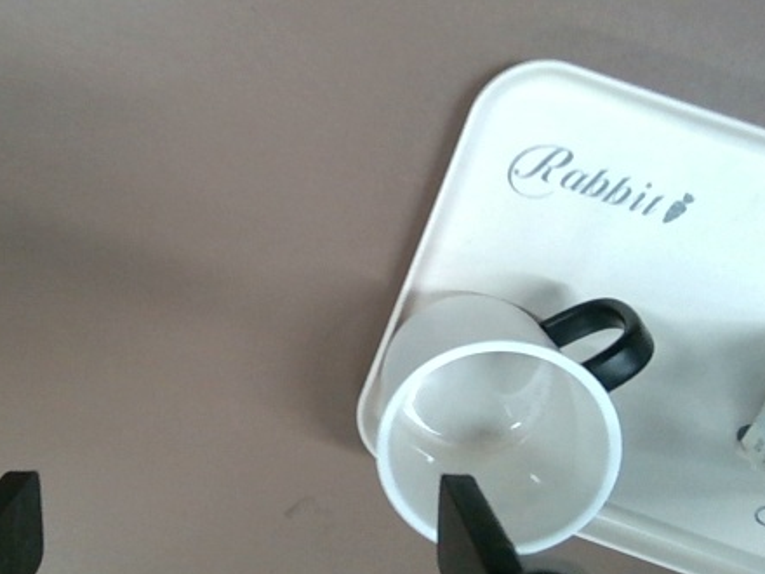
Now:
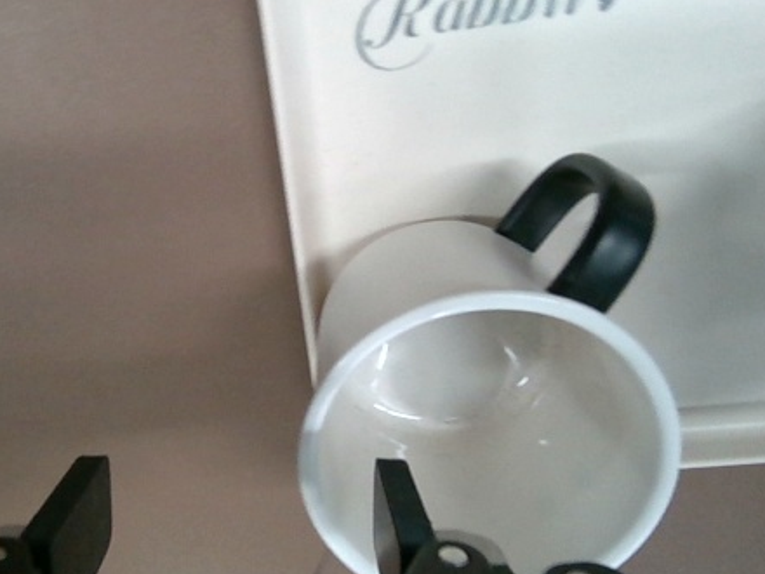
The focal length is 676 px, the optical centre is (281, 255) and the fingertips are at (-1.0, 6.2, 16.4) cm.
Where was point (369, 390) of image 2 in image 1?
[404, 392]
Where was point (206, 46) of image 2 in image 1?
[415, 123]
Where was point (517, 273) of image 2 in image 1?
[556, 350]
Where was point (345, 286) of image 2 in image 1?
[430, 316]
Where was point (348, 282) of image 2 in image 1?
[434, 314]
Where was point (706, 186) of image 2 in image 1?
[675, 358]
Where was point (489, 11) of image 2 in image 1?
[597, 189]
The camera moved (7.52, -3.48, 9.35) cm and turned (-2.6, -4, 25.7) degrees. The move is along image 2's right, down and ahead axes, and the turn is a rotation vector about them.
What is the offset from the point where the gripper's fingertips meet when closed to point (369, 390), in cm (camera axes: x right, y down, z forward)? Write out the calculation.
Match in image 1: (404, 392)
Lens distortion: small
Corrected for the turn = (404, 392) rotated by (2.6, 4, -25.7) degrees = (492, 286)
Shift in x = 492 - 369 = 123 px
Pixels from centre = 492 - 281 = 211 px
Depth = (focal length * move right - pixels from centre * move ahead) / shift = (676 * 7.52 - 211 * 9.35) / 123 = (5083.52 - 1972.85) / 123 = 3110.67 / 123 = 25.3 cm
Right of the camera = (x - centre x) * depth / focal length = (369 - 281) * 25.3 / 676 = 3.3 cm
Down from the camera = (y - centre y) * depth / focal length = (390 - 255) * 25.3 / 676 = 5.1 cm
From the fingertips = (right, down, depth) - fingertips = (3.3, 5.1, 25.3) - (-1.0, 6.2, 16.4) = (4.3, -1.1, 8.9) cm
If I closed now, would that point be between the fingertips? no
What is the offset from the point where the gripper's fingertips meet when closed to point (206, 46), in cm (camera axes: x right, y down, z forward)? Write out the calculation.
Match in image 1: (415, 123)
Lens distortion: small
Corrected for the turn = (415, 123) rotated by (2.6, 4, -25.7) degrees = (385, 33)
Shift in x = 385 - 206 = 179 px
Pixels from centre = 385 - 281 = 104 px
Depth = (focal length * move right - pixels from centre * move ahead) / shift = (676 * 7.52 - 104 * 9.35) / 179 = (5083.52 - 972.4) / 179 = 4111.12 / 179 = 23.0 cm
Right of the camera = (x - centre x) * depth / focal length = (206 - 281) * 23.0 / 676 = -2.6 cm
Down from the camera = (y - centre y) * depth / focal length = (46 - 255) * 23.0 / 676 = -7.1 cm
From the fingertips = (right, down, depth) - fingertips = (-2.6, -7.1, 23.0) - (-1.0, 6.2, 16.4) = (-1.6, -13.3, 6.6) cm
If I closed now, would that point be between the fingertips? no
